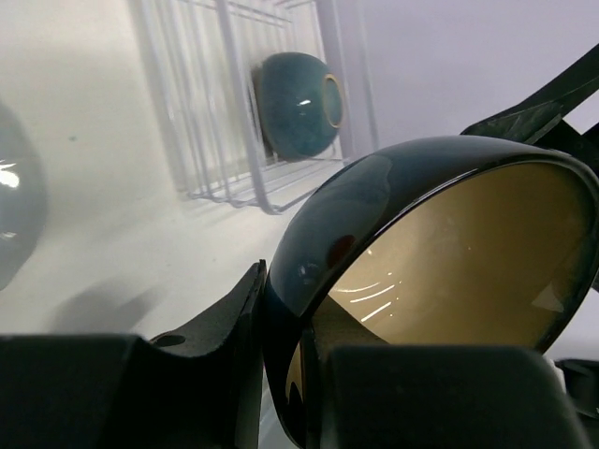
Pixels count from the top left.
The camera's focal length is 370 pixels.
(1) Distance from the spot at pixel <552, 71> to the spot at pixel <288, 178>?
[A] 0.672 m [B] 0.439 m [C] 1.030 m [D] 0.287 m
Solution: B
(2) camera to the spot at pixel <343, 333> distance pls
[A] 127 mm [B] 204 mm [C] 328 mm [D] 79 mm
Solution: D
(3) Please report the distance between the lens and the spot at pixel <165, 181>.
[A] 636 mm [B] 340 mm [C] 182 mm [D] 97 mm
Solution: B
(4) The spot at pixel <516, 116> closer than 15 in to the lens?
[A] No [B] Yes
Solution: B
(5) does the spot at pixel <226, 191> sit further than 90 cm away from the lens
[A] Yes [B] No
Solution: B
